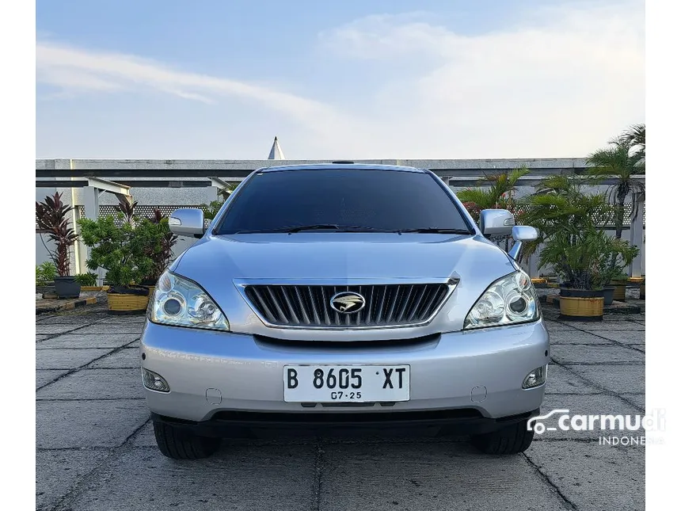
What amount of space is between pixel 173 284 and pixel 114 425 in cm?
138

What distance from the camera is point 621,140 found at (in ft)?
36.5

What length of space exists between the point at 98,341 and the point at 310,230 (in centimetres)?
447

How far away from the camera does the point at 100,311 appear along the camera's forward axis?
9.47m

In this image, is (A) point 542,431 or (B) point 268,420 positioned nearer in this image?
(B) point 268,420

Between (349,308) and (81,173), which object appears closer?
(349,308)

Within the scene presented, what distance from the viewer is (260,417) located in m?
2.13

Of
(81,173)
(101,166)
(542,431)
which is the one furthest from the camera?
(101,166)

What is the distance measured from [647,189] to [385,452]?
23.4ft

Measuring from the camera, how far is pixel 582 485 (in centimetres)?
243

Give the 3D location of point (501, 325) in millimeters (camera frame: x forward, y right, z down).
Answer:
(2301, 653, 282)

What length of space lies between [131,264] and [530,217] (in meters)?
6.36

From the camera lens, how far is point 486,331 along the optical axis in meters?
2.24

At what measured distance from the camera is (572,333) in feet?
22.6

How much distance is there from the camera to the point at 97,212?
523 inches

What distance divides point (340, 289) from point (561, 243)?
688 centimetres

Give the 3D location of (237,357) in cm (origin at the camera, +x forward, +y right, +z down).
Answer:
(211, -38, 38)

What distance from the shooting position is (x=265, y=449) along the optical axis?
9.43 ft

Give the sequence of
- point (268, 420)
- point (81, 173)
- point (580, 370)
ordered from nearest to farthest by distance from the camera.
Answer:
point (268, 420) < point (580, 370) < point (81, 173)

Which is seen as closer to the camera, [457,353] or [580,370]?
[457,353]

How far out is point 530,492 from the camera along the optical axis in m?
2.36

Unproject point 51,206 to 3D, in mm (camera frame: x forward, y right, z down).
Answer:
(11961, -6097, -1034)

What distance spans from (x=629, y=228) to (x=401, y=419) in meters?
12.2
